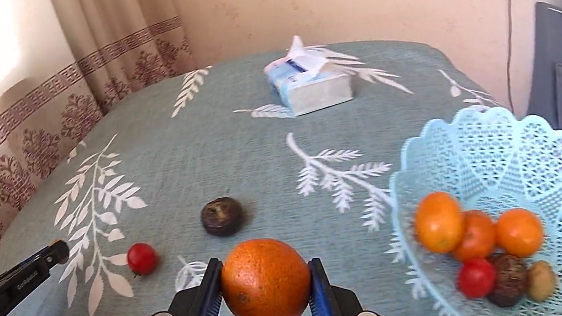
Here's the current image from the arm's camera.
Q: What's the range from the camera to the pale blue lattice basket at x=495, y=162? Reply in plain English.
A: The distance between the camera and the pale blue lattice basket at x=495, y=162 comes out to 19.5 cm.
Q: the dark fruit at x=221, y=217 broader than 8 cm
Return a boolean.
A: false
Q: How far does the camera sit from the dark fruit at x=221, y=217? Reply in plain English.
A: The camera sees the dark fruit at x=221, y=217 at a depth of 24.1 cm.
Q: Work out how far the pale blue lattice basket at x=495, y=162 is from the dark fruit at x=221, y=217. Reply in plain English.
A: The direct distance between the pale blue lattice basket at x=495, y=162 and the dark fruit at x=221, y=217 works out to 26.3 cm.
